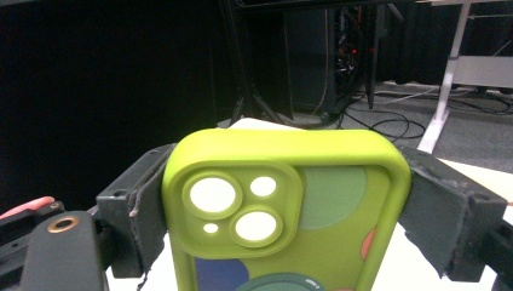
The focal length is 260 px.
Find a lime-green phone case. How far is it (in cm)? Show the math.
Position in the image: (283, 199)
Edges: (165, 210), (401, 210)
Size in pixels = 401 - 165 = 236 px
Real size: about 7.2 cm
Distance from the camera = focal length * real size / size in pixels = 260 * 7.2 / 236 = 7.9 cm
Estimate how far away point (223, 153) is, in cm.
7.2
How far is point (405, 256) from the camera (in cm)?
29.8
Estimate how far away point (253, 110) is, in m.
1.672
